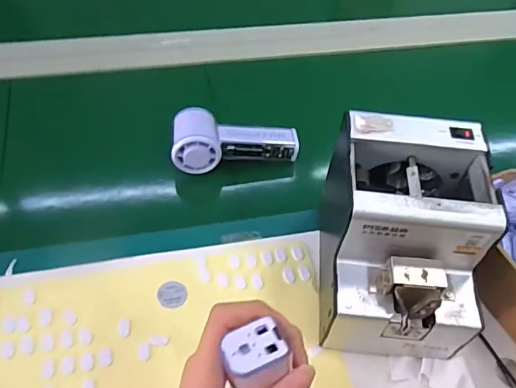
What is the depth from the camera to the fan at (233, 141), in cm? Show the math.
Edges: (172, 138), (299, 148)
Physical size parallel to the image plane ≈ 15.5 cm
Size in the image = √((299 - 172)² + (148 - 138)²) = 127 px
Focal length ≈ 460 px
Distance = focal length × physical size / size in the image = 460 × 15.5 / 127 = 56.1 cm
